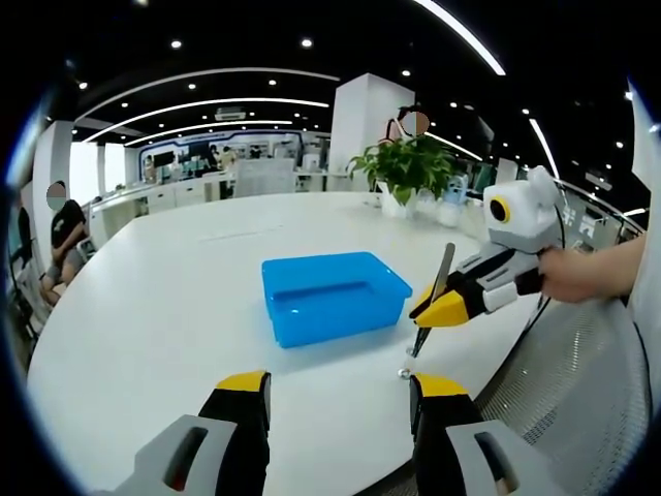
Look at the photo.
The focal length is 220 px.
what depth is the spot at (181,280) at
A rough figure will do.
32cm.

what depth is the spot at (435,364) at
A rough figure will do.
22cm.

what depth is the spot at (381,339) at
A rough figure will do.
26cm.

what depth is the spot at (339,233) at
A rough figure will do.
58cm.

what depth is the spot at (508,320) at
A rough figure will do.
29cm.

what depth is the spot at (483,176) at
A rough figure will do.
136cm.

